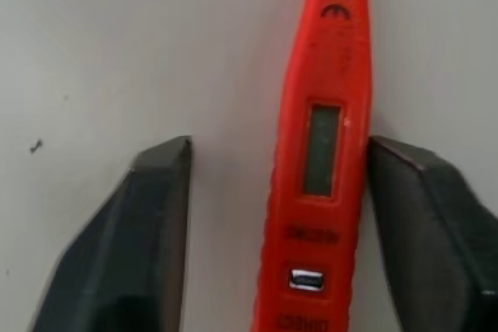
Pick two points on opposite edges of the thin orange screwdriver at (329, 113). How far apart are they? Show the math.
Real span ≈ 1.6 cm
Edges: (281, 108), (369, 118)
Span in the image = √((369 − 281)² + (118 − 108)²) = 89 px
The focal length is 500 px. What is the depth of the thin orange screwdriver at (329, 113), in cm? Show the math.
Depth = focal length × real span / span in the image = 500 × 1.6 / 89 = 9.0 cm
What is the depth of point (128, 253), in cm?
6.7
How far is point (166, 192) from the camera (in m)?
0.08
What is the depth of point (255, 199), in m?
0.10
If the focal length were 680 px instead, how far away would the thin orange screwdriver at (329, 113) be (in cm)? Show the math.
Depth = focal length × real span / span in the image = 680 × 1.6 / 89 = 12.2 cm
